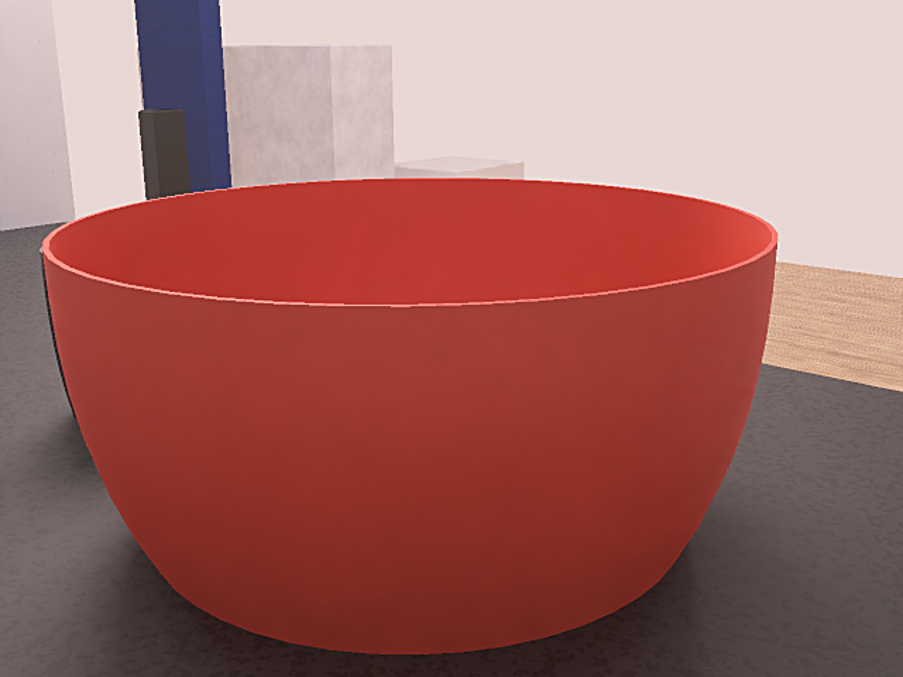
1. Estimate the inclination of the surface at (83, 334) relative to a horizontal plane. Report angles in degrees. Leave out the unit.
87
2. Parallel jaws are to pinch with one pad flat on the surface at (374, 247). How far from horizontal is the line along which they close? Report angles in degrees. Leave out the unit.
5
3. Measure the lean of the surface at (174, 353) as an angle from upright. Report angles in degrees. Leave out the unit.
2
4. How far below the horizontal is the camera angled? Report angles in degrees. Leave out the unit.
16
